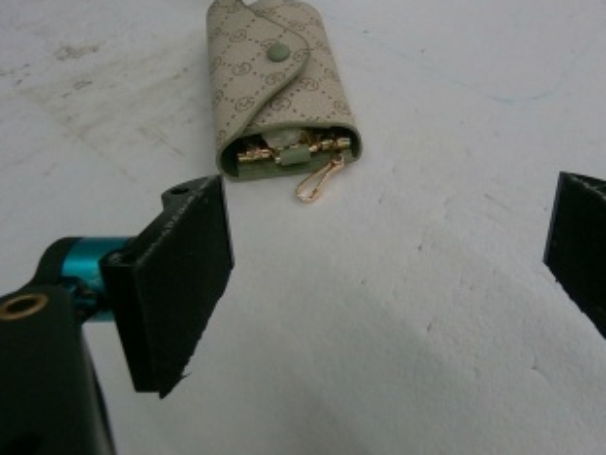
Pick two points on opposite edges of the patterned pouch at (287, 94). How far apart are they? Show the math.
True size ≈ 5.8 cm
Opposite edges: (212, 101), (343, 89)
Size in pixels = √((343 - 212)² + (101 - 89)²) = 132 px
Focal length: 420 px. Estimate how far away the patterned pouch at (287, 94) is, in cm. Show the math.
Distance = focal length · true size / size in pixels = 420 · 5.8 / 132 = 18.5 cm
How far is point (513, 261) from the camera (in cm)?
16.8
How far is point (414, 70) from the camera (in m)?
0.239
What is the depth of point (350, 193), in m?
0.183
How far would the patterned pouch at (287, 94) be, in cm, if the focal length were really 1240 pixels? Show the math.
Distance = focal length · true size / size in pixels = 1240 · 5.8 / 132 = 54.5 cm
